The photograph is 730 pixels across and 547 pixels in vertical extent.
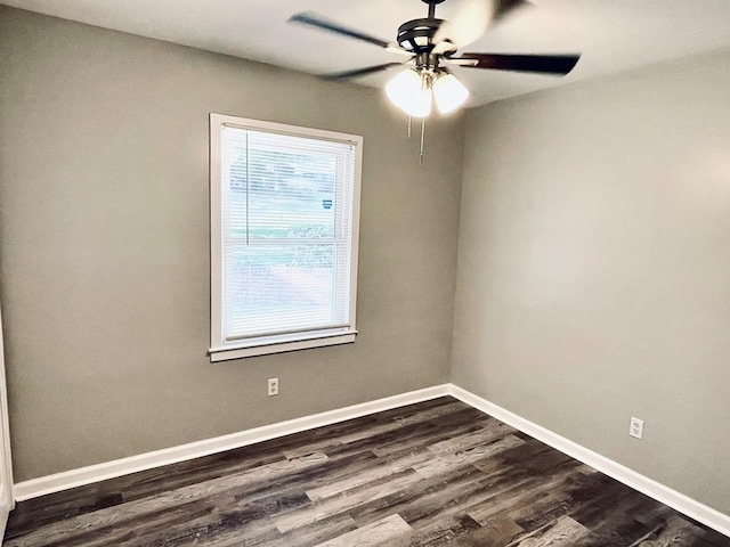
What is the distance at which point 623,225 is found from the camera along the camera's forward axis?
8.79 ft

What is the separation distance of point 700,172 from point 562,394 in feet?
5.24

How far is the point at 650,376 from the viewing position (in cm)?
259

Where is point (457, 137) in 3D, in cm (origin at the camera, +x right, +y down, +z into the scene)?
(77, -112, 368)

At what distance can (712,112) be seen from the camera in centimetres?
228

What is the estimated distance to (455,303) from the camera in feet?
12.7

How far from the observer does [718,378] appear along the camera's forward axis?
2316 mm

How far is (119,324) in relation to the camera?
8.16ft

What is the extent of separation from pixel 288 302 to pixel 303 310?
0.14 metres

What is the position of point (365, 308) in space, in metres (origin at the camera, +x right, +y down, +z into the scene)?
(0.00, 0.26, 3.39)

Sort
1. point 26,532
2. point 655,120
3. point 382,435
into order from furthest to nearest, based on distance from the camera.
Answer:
1. point 382,435
2. point 655,120
3. point 26,532

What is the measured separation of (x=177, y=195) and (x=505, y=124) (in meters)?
2.38

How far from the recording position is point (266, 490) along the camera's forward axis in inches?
97.9

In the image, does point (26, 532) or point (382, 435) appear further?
point (382, 435)

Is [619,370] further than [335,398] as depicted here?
No

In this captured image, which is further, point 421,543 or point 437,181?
point 437,181

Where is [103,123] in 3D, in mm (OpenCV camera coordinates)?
(-1368, -784, 2334)

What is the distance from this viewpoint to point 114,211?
7.89 ft

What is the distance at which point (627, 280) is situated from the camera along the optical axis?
2668mm

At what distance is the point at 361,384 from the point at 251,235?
144cm

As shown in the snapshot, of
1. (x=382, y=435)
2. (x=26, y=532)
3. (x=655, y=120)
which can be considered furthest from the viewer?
(x=382, y=435)

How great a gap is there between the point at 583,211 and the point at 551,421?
1.47m

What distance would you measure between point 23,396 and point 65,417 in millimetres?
232
